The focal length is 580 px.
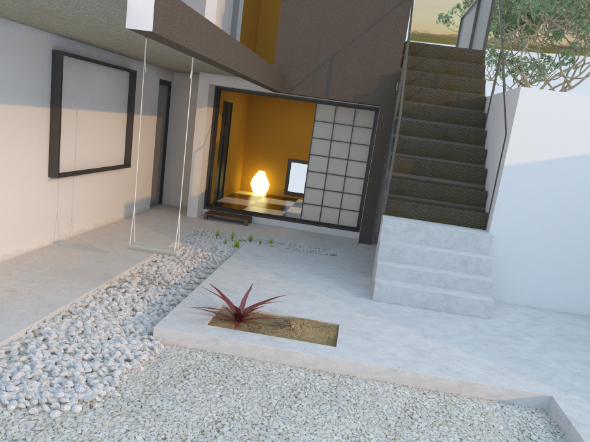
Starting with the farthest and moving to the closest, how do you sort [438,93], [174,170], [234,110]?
1. [234,110]
2. [174,170]
3. [438,93]

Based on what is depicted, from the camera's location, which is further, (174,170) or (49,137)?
(174,170)

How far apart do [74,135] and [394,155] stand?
357 centimetres

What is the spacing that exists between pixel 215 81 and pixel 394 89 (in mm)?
2648

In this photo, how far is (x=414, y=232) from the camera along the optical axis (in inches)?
241

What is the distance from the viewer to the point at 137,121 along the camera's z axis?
27.4 ft

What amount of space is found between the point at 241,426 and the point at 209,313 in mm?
1557

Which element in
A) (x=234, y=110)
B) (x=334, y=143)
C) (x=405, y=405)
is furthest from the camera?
(x=234, y=110)

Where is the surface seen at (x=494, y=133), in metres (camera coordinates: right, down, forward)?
(2.31, -1.00, 6.76)

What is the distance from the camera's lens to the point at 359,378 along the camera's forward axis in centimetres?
406

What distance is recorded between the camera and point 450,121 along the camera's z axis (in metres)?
7.43

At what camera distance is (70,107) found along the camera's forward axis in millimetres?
6383

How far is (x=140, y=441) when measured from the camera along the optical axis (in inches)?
115

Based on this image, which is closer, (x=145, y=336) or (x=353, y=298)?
(x=145, y=336)

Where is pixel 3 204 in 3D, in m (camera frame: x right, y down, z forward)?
(-2.72, -0.15, 5.42)

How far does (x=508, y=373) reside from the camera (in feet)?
13.9

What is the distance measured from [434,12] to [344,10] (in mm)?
12705

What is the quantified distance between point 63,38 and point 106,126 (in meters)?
1.41

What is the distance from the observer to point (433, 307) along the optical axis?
561 centimetres

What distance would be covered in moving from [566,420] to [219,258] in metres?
4.23

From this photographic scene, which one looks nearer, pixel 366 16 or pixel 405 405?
pixel 405 405

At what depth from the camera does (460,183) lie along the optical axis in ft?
22.3

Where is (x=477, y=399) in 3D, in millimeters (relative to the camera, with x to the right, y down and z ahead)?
(1284, 1255, 3967)
